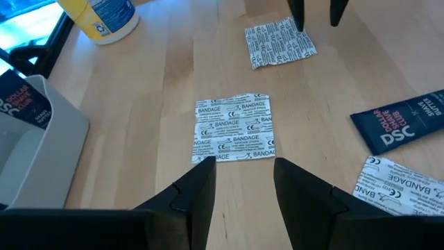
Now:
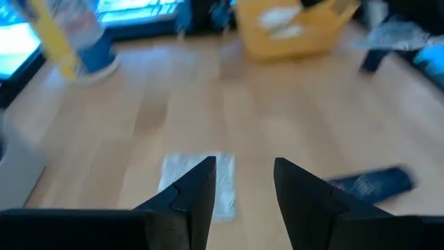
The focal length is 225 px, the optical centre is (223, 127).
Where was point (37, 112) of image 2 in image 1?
[73, 77]
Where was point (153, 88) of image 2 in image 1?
[177, 37]
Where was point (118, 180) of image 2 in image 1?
[156, 131]
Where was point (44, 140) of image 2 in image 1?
[84, 102]
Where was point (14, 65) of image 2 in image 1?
[45, 35]
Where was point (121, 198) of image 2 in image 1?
[160, 150]
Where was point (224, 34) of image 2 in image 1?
out of view
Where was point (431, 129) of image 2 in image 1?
out of view
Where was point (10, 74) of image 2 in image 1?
[43, 44]
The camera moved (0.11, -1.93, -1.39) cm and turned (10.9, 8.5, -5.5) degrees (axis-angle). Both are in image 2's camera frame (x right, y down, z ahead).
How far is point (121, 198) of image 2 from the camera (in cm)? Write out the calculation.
Same point in image 1: (160, 150)
Lens distortion: small
Corrected for the turn = (160, 150) rotated by (-10.9, -8.5, 5.5) degrees = (115, 189)
Parallax in y = 189 - 198 = -9 px, too small to triangulate
Estimated depth ≈ 26.1 cm
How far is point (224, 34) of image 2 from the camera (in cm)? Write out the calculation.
Same point in image 1: out of view, so can't triangulate
Estimated depth ≈ 52.6 cm
